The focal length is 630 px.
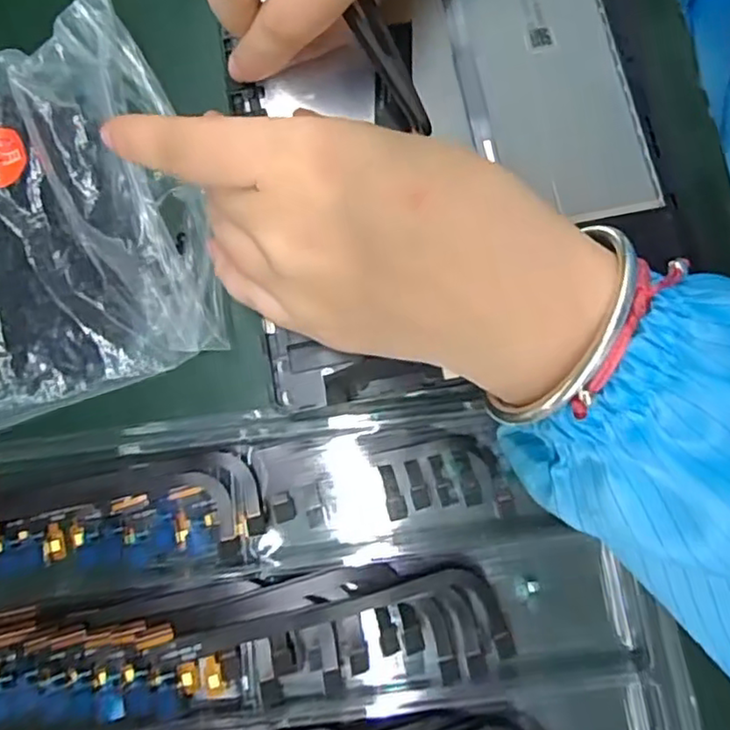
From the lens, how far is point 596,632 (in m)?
0.233

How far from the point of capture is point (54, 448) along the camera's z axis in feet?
0.784

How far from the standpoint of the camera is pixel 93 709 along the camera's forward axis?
22.8 centimetres

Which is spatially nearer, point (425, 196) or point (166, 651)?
point (425, 196)

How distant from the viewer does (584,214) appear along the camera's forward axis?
0.213m

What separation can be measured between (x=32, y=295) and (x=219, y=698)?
14.6cm

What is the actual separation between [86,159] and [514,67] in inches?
6.30

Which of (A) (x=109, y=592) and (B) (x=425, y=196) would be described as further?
(A) (x=109, y=592)

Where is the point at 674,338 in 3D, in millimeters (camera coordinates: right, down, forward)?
(76, -8, 156)

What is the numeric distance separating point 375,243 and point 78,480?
0.472 feet

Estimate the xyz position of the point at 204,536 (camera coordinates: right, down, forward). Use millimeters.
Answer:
(-54, 53, 234)

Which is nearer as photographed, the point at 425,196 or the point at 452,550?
the point at 425,196

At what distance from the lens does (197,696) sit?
22.8cm

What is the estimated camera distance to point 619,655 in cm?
22.9

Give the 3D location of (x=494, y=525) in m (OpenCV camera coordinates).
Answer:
(0.044, 0.049, 0.230)

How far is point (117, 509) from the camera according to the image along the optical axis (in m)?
0.242

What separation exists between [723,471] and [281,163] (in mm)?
130

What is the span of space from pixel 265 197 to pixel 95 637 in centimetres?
15.6

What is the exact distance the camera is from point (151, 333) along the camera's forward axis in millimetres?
237

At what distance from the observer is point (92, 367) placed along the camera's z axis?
9.21 inches
